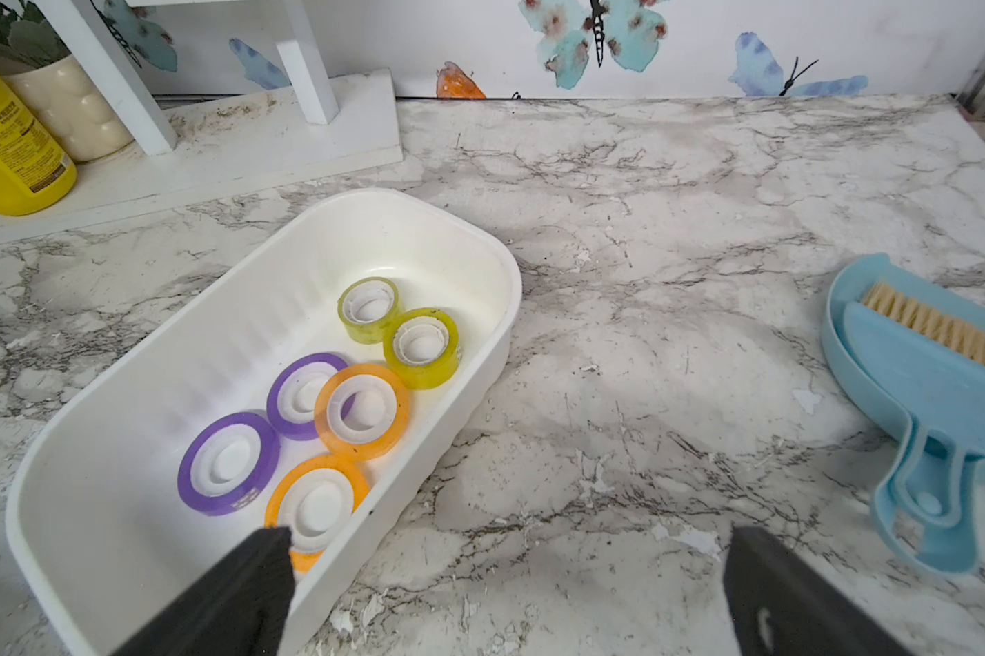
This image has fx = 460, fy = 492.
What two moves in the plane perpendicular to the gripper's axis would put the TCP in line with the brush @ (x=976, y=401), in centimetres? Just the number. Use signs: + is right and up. 25.1, -6.8
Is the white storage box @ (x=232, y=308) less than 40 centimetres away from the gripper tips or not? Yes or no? Yes
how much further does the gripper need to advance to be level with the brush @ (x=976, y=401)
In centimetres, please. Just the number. 13.4
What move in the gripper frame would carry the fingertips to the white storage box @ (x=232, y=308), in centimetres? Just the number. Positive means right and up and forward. -16.2, -4.4, 18.3
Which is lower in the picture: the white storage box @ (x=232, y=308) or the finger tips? The finger tips
